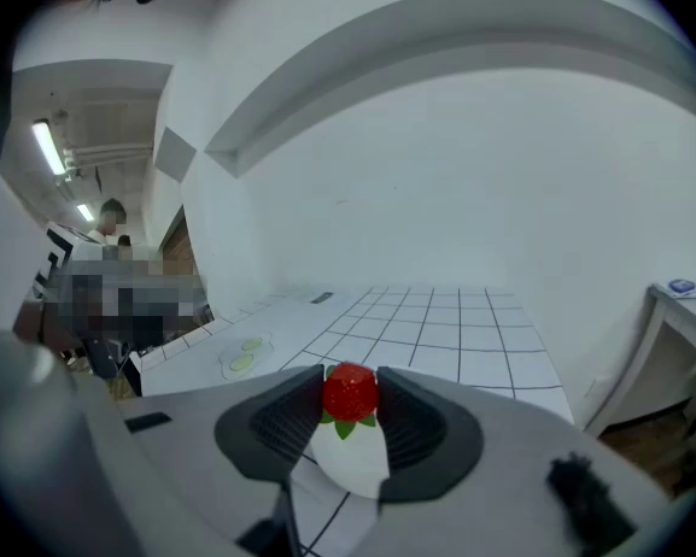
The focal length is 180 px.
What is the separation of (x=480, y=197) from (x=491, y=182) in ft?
0.144

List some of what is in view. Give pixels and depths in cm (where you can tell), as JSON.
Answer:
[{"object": "strawberry", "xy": [350, 393], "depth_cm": 9.8}, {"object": "white plate", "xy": [352, 461]}]

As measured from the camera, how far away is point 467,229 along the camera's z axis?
391 mm

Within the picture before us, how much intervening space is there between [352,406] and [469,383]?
17.1 cm

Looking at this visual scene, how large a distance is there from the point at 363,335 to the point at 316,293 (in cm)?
31.5

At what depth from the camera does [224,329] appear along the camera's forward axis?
1.446 ft

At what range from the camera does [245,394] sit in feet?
0.205

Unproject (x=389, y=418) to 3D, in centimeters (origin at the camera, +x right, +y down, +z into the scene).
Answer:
(2.3, 7.9, 8.6)

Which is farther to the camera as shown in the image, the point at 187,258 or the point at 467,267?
the point at 187,258

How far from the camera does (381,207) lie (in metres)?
0.484

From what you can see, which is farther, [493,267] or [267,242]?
[267,242]

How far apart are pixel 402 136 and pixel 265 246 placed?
0.691m

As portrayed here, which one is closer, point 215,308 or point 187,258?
point 215,308

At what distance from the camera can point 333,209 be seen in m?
0.561

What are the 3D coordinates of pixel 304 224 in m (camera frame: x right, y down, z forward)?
(-0.159, -0.196, 0.639)

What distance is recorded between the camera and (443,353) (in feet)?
0.781

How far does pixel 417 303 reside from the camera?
0.407 meters

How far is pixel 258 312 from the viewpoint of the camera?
1.722ft
